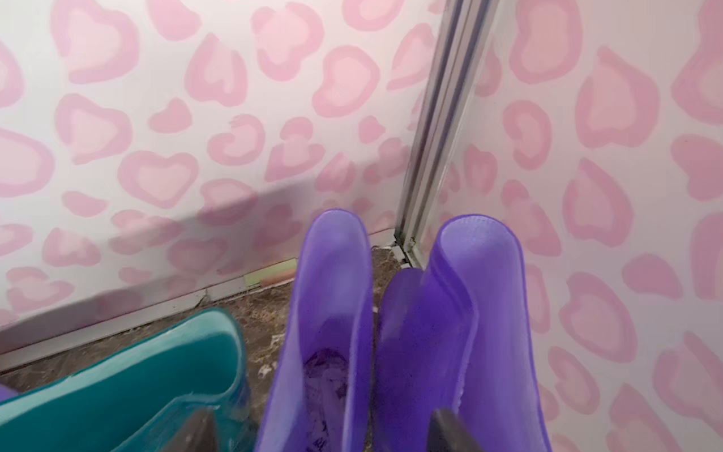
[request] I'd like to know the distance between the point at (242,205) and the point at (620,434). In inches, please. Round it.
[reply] 16 in
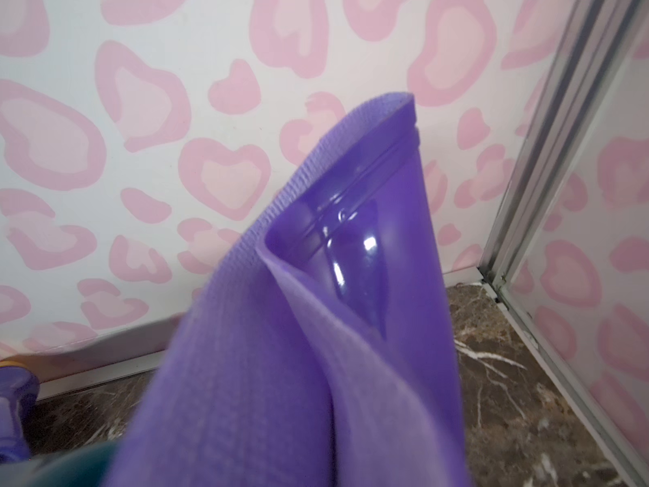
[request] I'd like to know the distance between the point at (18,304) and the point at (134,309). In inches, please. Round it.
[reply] 4 in
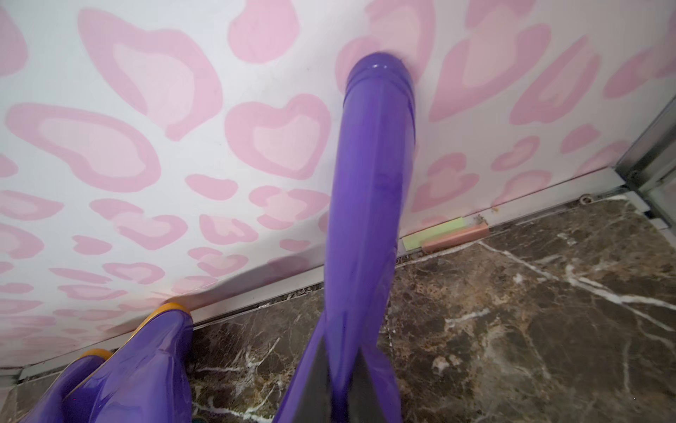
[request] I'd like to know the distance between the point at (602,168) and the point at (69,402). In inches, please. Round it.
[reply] 27 in
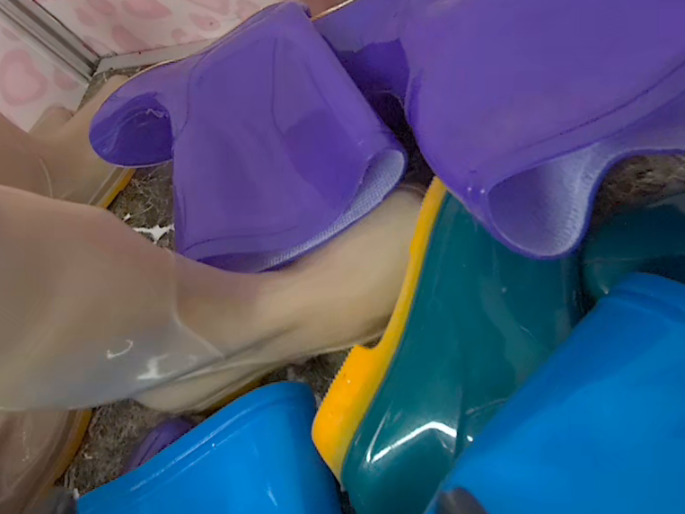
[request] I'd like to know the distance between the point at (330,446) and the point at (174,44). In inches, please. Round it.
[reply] 21 in
